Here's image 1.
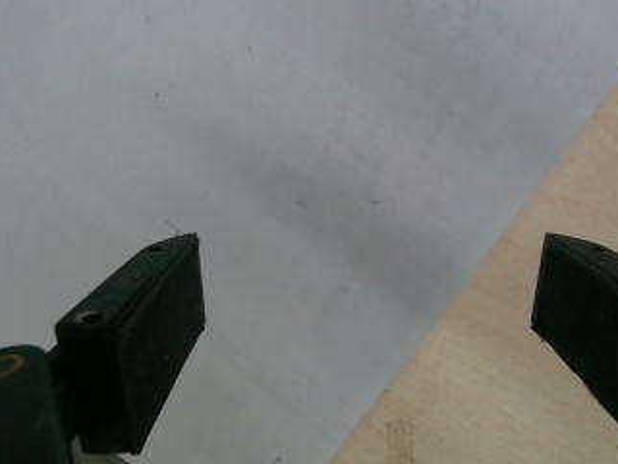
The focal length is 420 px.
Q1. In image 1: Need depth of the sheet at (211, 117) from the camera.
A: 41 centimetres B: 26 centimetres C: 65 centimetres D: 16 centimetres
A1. D

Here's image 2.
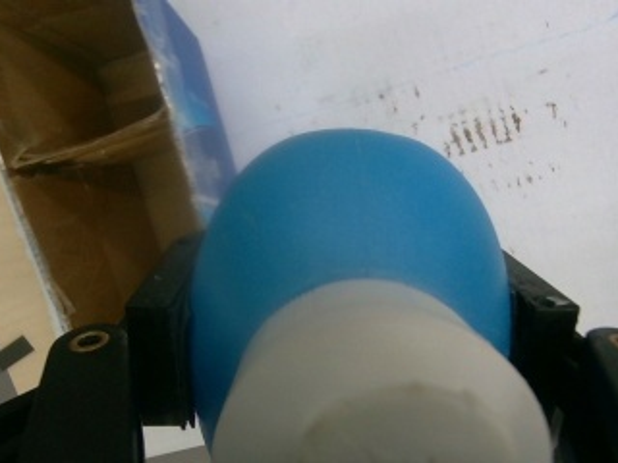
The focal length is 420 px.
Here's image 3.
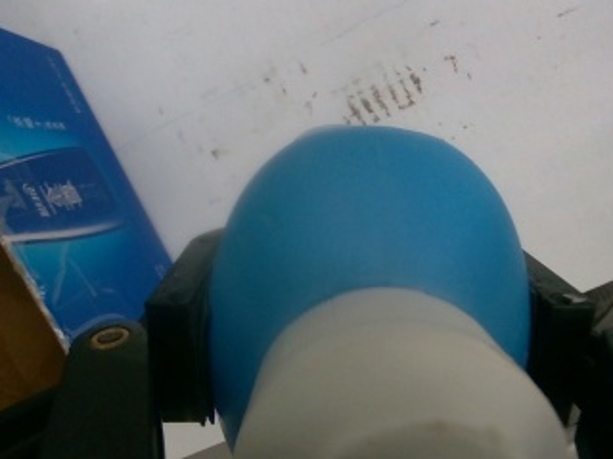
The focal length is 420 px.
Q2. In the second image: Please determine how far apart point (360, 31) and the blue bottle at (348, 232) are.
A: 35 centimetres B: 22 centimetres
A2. A

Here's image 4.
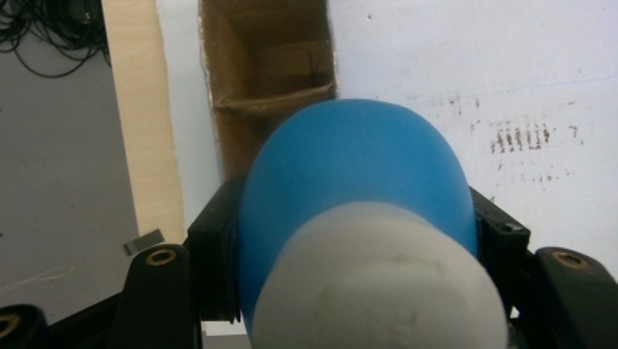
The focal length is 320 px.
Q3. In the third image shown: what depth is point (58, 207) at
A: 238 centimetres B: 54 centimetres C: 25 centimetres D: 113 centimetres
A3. C

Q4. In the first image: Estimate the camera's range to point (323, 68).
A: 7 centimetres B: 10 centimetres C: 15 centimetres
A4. C

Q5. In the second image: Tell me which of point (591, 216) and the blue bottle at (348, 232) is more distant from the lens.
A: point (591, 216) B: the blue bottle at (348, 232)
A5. A

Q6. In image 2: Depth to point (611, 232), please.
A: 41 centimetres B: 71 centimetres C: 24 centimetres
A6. A

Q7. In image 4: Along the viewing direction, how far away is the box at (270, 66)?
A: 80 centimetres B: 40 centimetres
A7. B

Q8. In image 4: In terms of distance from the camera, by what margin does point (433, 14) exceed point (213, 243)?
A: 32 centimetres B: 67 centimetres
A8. A

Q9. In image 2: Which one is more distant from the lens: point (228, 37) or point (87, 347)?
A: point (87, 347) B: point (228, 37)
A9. B

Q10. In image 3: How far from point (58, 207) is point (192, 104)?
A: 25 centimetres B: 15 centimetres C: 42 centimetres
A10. B

